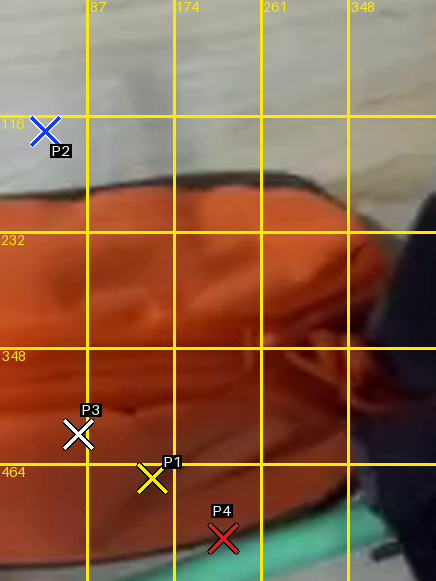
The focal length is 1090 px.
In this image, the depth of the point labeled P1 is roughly 207 millimeters.
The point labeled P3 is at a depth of 198 millimeters.
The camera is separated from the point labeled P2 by 296 millimeters.
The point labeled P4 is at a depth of 238 millimeters.
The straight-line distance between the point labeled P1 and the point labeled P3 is 18 millimeters.
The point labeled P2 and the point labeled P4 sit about 121 millimeters from each other.
